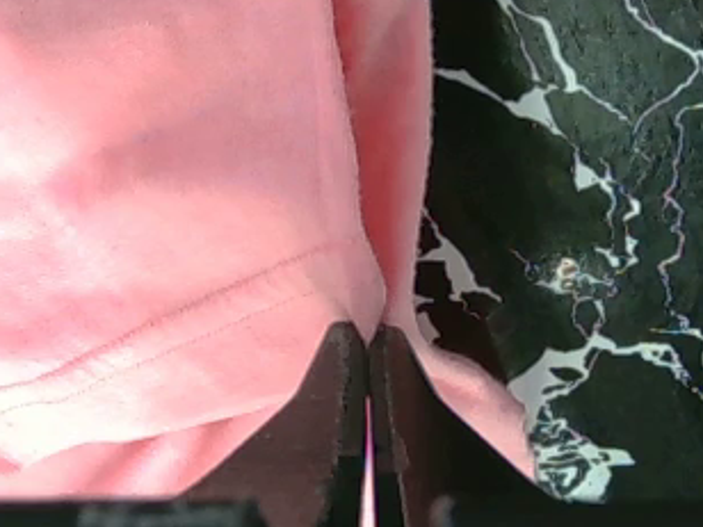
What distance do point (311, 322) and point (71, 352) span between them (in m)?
0.055

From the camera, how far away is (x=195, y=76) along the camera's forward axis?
176 millimetres

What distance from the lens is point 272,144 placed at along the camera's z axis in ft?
0.591

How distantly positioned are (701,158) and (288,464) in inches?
5.50

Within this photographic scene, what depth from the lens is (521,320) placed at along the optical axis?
8.44 inches

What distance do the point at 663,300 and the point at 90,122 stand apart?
0.135 m

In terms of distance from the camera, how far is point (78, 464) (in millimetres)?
221

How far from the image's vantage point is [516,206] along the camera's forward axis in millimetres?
200

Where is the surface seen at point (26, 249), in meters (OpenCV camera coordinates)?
(-0.069, -0.003, 0.192)

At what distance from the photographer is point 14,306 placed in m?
0.199

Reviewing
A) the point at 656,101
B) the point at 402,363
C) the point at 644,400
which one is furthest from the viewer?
the point at 644,400

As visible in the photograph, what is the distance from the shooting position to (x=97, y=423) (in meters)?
0.209

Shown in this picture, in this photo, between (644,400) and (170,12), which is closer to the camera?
(170,12)

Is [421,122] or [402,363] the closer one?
[402,363]

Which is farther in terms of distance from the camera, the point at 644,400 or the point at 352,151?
the point at 644,400

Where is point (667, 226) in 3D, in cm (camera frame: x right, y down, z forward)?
(7.2, -0.8, 20.1)

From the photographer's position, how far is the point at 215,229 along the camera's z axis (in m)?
0.187

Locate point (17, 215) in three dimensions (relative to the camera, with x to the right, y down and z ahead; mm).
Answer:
(-70, -10, 189)

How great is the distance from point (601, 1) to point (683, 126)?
0.034 metres

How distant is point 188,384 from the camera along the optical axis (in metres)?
0.202

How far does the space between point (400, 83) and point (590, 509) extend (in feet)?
0.460

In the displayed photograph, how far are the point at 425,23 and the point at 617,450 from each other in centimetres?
12.6

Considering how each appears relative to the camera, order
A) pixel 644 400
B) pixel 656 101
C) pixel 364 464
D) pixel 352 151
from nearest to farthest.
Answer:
1. pixel 364 464
2. pixel 352 151
3. pixel 656 101
4. pixel 644 400
